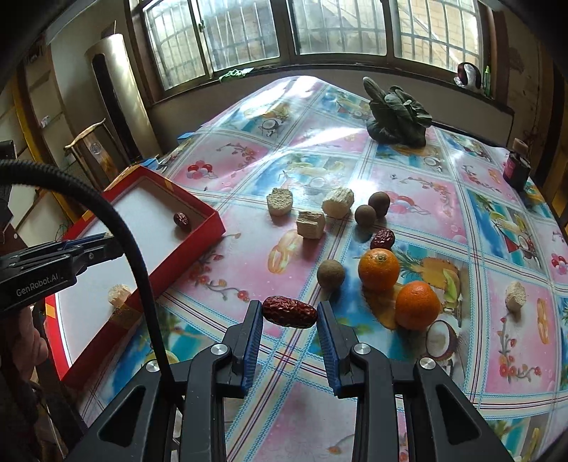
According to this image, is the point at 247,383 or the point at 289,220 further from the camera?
the point at 289,220

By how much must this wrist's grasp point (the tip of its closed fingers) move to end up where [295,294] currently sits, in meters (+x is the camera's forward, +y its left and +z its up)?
(0.044, -0.006, 0.004)

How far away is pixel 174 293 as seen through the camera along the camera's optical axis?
188mm

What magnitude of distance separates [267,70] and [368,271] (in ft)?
4.544

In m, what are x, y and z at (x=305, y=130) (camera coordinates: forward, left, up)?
(0.365, -0.037, 0.230)

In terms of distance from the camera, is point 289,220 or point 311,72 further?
point 311,72

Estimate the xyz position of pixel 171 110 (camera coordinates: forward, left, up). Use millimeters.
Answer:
(1351, 948, 1181)

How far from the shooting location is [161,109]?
1.365 meters

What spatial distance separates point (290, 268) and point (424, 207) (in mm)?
172

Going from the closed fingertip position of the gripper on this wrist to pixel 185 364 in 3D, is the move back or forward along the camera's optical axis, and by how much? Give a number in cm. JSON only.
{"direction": "back", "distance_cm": 5.9}

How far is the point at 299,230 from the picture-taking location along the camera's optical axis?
0.641ft

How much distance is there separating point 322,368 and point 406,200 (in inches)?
8.01

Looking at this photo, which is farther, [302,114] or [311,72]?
[311,72]

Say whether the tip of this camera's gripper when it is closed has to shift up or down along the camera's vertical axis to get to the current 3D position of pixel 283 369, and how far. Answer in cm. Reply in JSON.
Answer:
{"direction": "down", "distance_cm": 4.4}

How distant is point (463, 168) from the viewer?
264mm

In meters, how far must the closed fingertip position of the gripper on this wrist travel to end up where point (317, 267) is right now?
0.068

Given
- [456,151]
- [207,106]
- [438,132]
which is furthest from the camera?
[207,106]

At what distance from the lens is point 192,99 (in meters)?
1.243

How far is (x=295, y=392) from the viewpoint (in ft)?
0.407

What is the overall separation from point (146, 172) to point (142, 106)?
1752 mm

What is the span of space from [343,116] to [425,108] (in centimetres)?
88.3

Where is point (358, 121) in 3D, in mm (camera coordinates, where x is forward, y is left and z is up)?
(388, -154, 281)

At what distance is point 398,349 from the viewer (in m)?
0.131

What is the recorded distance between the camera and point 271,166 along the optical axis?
12.20 inches

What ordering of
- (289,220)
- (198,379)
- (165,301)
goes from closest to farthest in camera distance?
1. (198,379)
2. (165,301)
3. (289,220)

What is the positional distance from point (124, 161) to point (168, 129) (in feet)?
1.564

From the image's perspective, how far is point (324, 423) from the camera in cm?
10.8
